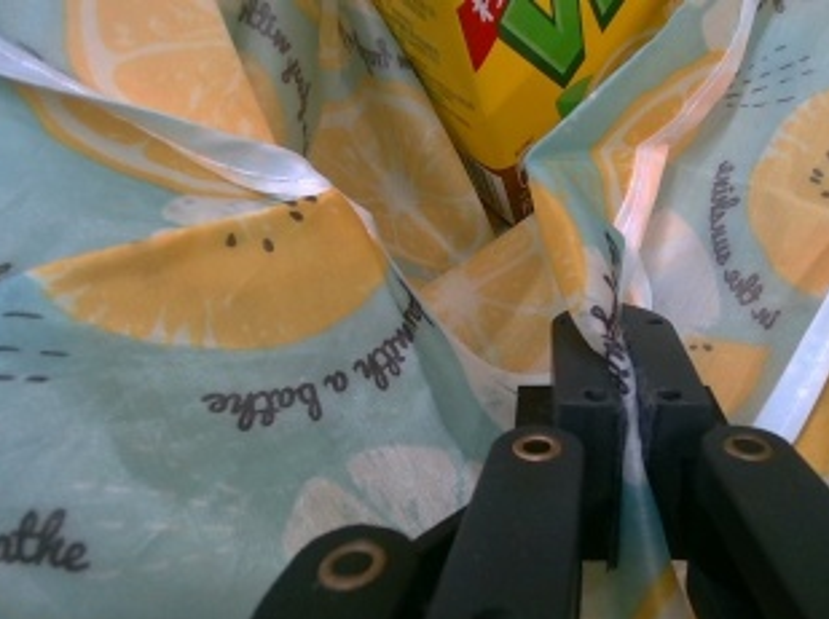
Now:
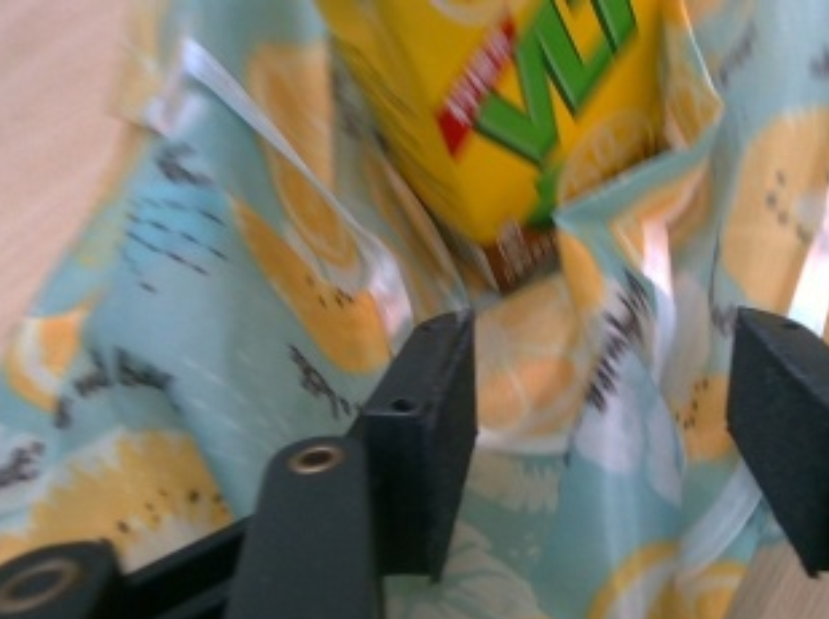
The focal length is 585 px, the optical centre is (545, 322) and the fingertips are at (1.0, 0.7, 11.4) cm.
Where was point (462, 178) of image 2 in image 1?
[481, 90]
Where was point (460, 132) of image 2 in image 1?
[482, 32]
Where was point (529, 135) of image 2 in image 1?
[555, 44]
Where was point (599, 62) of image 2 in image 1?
out of view
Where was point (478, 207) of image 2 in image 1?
[498, 130]
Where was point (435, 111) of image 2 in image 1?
[457, 6]
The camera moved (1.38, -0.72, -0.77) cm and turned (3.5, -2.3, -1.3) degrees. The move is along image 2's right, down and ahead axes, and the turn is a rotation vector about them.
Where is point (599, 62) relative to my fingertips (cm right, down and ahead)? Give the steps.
Match in image 1: out of view, so can't triangulate
Estimated depth ~ 13.7 cm
Right of the camera = (x - centre x) * depth / focal length = (599 - 545) * 13.7 / 585 = 1.3 cm
Down from the camera = (y - centre y) * depth / focal length = (62 - 322) * 13.7 / 585 = -6.1 cm
Offset = (right, down, depth) - fingertips = (1.3, -6.1, 13.7) - (1.0, 0.7, 11.4) = (0.3, -6.8, 2.3) cm
Would the fingertips close on that exact spot? no
